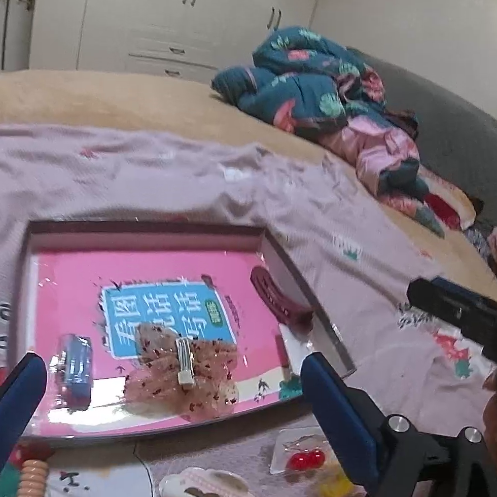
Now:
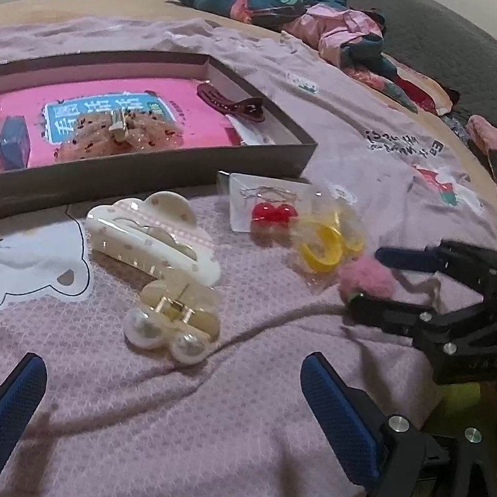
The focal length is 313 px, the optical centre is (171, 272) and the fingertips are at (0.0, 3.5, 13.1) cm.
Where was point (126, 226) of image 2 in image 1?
[193, 496]
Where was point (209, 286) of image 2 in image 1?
out of view
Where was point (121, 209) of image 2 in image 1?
[190, 479]
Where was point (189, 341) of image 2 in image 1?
out of view
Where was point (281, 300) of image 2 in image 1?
out of view
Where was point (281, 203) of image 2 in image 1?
[314, 448]
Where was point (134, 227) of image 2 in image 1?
out of view
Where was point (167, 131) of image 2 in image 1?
[226, 361]
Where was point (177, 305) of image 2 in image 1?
out of view
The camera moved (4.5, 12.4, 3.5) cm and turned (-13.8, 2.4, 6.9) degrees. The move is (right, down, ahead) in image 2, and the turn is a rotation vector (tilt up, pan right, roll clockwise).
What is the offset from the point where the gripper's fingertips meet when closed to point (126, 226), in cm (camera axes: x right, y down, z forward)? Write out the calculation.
Same point in image 1: (193, 496)
Lens distortion: too large to triangulate
Estimated depth ≈ 15.9 cm
Right of the camera = (x − centre x) × depth ÷ focal length = (126 − 171) × 15.9 ÷ 313 = -2.3 cm
Down from the camera = (y − centre y) × depth ÷ focal length = (226 − 272) × 15.9 ÷ 313 = -2.3 cm
From the fingertips = (right, down, depth) − fingertips = (-2.3, -2.3, 15.9) − (0.0, 3.5, 13.1) = (-2.3, -5.8, 2.8) cm
Would the fingertips close on that exact spot? no
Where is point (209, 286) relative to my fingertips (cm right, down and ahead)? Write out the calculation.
Same point in image 1: out of view, so can't triangulate
Estimated depth ≈ 15.3 cm
Right of the camera = (x − centre x) × depth ÷ focal length = (209 − 171) × 15.3 ÷ 313 = 1.9 cm
Down from the camera = (y − centre y) × depth ÷ focal length = (286 − 272) × 15.3 ÷ 313 = 0.7 cm
From the fingertips = (right, down, depth) − fingertips = (1.9, 0.7, 15.3) − (0.0, 3.5, 13.1) = (1.9, -2.8, 2.2) cm
Would the fingertips close on that exact spot? no
